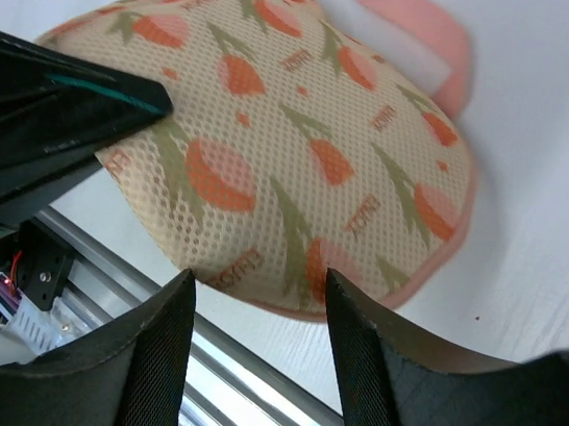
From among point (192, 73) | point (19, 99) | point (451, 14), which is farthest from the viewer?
point (451, 14)

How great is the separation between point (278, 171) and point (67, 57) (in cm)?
8.1

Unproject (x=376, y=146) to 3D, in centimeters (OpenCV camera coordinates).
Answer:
(4.2, -3.1, 19.1)

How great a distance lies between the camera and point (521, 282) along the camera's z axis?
0.21 metres

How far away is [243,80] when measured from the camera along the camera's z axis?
6.40 inches

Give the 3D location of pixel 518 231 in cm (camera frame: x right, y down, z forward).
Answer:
(12.2, 1.0, 21.8)

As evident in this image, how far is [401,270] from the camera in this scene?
0.17 meters

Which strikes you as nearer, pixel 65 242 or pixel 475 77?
pixel 475 77

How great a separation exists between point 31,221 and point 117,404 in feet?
1.32

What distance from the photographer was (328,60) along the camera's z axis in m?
0.21

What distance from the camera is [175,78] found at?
14.6 cm

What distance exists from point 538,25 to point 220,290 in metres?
0.22

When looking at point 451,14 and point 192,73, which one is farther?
point 451,14

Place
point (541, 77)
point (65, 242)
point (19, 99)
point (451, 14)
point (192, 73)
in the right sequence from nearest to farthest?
point (19, 99)
point (192, 73)
point (541, 77)
point (451, 14)
point (65, 242)

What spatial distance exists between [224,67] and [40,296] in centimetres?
33.6

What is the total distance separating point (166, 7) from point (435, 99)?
0.16m

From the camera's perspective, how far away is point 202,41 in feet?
0.53

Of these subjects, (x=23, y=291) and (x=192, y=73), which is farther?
(x=23, y=291)

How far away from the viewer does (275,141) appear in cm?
15.7

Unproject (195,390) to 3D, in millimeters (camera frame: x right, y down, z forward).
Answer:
(-67, 133, 298)

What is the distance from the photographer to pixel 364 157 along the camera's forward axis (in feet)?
0.60

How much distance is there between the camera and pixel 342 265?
0.520ft

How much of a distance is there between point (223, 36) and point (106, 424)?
6.01 inches
